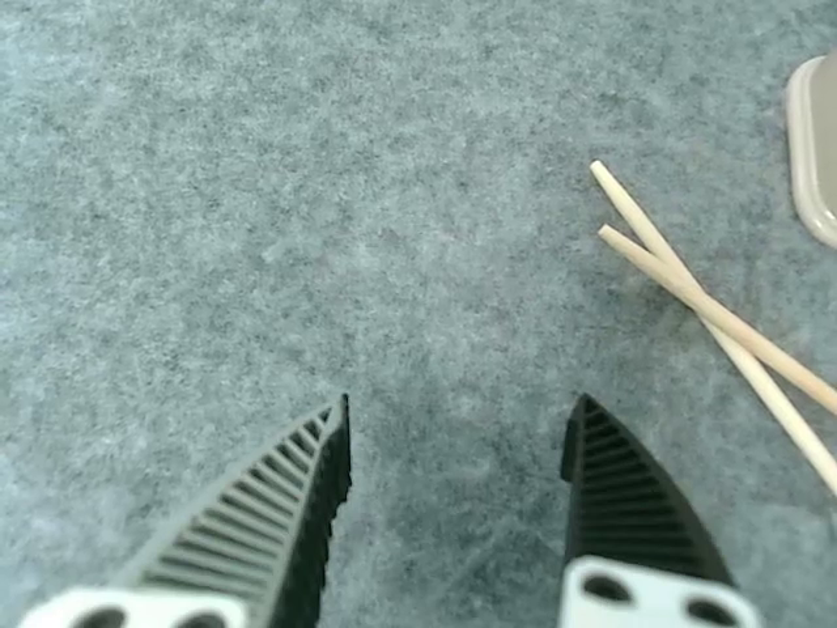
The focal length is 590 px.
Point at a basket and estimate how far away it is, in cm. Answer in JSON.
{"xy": [816, 144], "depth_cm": 16.1}
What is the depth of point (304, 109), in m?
0.168
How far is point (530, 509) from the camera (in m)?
0.148
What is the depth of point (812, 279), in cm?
16.0
